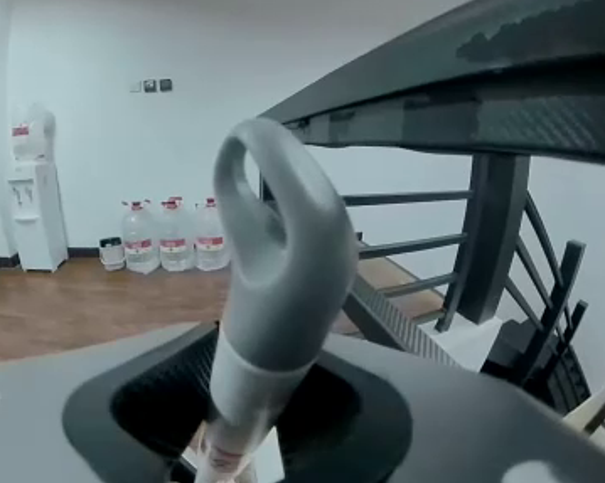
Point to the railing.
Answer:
(587, 93)

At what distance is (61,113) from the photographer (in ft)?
3.980

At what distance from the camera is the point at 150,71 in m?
1.366

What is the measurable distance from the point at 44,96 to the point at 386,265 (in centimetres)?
304.6

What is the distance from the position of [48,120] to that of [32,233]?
89.2cm

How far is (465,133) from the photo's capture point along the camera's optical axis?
0.414 feet

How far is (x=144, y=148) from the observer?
1.564 metres

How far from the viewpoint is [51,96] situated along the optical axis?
1126mm

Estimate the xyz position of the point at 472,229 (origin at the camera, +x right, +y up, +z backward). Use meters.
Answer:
(0.698, 0.028, -0.996)

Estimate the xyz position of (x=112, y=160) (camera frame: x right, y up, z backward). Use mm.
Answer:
(-1428, 582, -1507)

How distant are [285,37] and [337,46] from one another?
0.449 metres

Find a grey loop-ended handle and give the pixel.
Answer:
(277,263)

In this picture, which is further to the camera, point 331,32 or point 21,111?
point 331,32

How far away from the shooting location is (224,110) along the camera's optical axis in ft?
5.466

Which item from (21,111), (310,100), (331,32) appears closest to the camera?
(310,100)

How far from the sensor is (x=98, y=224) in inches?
64.59

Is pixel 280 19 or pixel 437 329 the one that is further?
pixel 280 19

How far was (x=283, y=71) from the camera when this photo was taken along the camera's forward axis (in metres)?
1.690

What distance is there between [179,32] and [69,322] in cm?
209.2
